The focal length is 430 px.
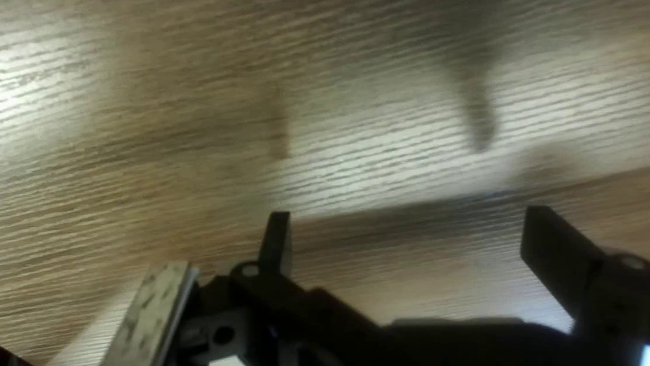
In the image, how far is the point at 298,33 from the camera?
12.8 cm

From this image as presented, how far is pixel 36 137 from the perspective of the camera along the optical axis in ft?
0.51

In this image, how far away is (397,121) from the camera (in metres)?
0.15

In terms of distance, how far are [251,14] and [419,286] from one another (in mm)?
160

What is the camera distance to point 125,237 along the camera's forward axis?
192mm

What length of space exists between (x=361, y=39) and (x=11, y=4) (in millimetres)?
103

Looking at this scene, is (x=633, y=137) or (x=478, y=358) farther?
(x=633, y=137)

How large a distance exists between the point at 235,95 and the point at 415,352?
0.330ft

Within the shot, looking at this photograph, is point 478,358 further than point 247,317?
No

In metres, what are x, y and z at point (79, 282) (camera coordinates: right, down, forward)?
(-0.119, 0.048, 0.213)

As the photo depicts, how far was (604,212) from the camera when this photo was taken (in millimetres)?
186

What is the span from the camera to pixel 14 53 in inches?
5.33

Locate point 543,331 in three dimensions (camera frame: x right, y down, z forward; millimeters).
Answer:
(48, 32, 93)

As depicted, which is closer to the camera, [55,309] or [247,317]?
[247,317]

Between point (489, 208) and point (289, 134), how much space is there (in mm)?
92

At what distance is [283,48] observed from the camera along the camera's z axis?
132 mm

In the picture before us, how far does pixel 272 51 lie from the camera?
0.435 feet

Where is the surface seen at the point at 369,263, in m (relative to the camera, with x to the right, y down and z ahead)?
(0.022, 0.039, 0.209)

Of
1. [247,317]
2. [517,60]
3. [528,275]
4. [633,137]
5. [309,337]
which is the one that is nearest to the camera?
[309,337]

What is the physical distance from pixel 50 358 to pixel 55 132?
0.18 meters

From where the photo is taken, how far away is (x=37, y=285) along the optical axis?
214 mm

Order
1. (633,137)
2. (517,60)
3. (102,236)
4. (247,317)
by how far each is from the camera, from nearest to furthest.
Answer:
(247,317), (517,60), (633,137), (102,236)

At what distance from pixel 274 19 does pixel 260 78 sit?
0.02 metres
